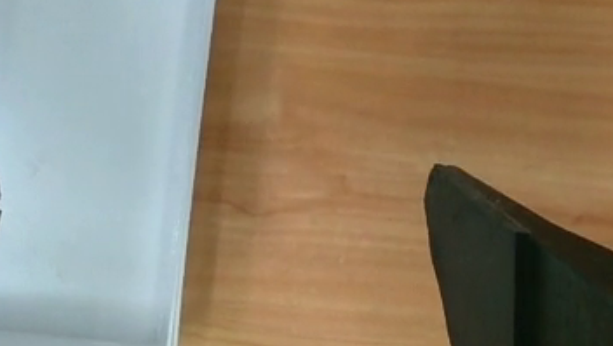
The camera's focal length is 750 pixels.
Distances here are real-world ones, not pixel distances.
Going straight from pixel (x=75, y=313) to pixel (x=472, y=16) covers 219 mm.
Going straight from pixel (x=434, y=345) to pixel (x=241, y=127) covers 131 mm.
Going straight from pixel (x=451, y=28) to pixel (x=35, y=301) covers 218 mm.
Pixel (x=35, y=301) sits 319 mm from the camera.
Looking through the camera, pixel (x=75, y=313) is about 323 mm away.
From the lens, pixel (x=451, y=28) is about 338 mm away.
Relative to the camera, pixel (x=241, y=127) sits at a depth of 327 mm.
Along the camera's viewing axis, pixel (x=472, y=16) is 339 mm out.
